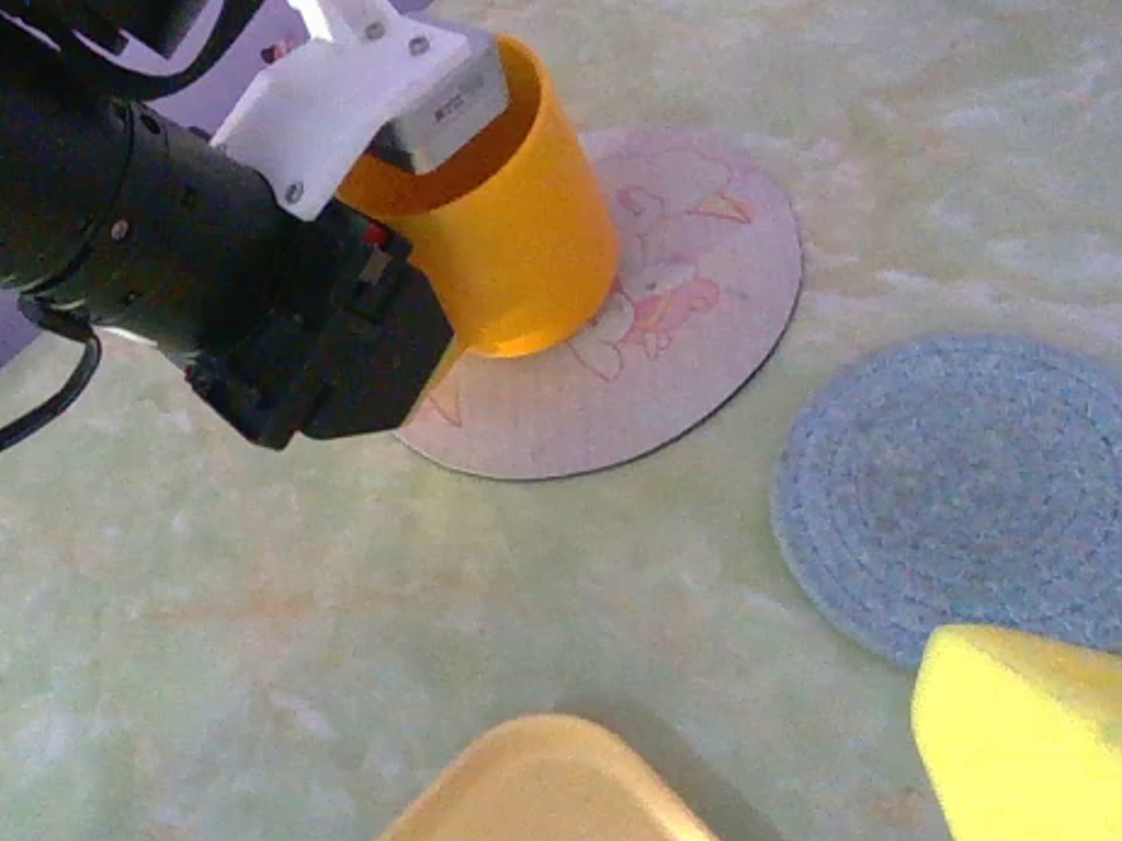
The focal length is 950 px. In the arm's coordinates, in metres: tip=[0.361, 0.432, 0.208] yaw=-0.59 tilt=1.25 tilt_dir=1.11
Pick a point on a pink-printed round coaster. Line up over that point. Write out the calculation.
Pink-printed round coaster: at (664, 312)
Spot straight below the gripper: below the image
Gap right in the image ≈ 0.019 m
Gap up in the image ≈ 0.209 m
Image right, in the arm's axes = (cos(yaw), sin(yaw)) = (cos(-0.59), sin(-0.59)) = (0.831, -0.556)
Image up, in the arm's axes = (-sin(yaw), cos(yaw)) = (0.556, 0.831)
Move = gap right × image right + gap up × image up = 0.019 × (0.831, -0.556) + 0.209 × (0.556, 0.831) = (0.132, 0.163) m
Goal = tip + move = (0.361, 0.432) + (0.132, 0.163) = (0.493, 0.595) m
Length of the move = √(0.132² + 0.163²) = 0.210 m
Lined up before moving (within 0.02 m)? 0.210 ≥ 0.02, so no
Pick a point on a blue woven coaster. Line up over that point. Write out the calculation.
Blue woven coaster: at (992, 494)
Spot straight below the gripper: below the image
Gap right in the image ≈ 0.092 m
Gap up in the image ≈ 0.107 m
Image right, in the arm's axes = (cos(yaw), sin(yaw)) = (cos(-0.59), sin(-0.59)) = (0.831, -0.556)
Image up, in the arm's axes = (-sin(yaw), cos(yaw)) = (0.556, 0.831)
Move = gap right × image right + gap up × image up = 0.092 × (0.831, -0.556) + 0.107 × (0.556, 0.831) = (0.136, 0.038) m
Goal = tip + move = (0.361, 0.432) + (0.136, 0.038) = (0.497, 0.470) m
Length of the move = √(0.136² + 0.038²) = 0.141 m
Lined up before moving (within 0.02 m)? 0.141 ≥ 0.02, so no
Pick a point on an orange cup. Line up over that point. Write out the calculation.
Orange cup: at (518, 229)
Spot straight below the gripper: below the image
Gap right in the image ≈ -0.014 m
Gap up in the image ≈ 0.193 m
Image right, in the arm's axes = (cos(yaw), sin(yaw)) = (cos(-0.59), sin(-0.59)) = (0.831, -0.556)
Image up, in the arm's axes = (-sin(yaw), cos(yaw)) = (0.556, 0.831)
Move = gap right × image right + gap up × image up = -0.014 × (0.831, -0.556) + 0.193 × (0.556, 0.831) = (0.096, 0.168) m
Goal = tip + move = (0.361, 0.432) + (0.096, 0.168) = (0.457, 0.600) m
Length of the move = √(0.096² + 0.168²) = 0.193 m
Lined up before moving (within 0.02 m)? 0.193 ≥ 0.02, so no
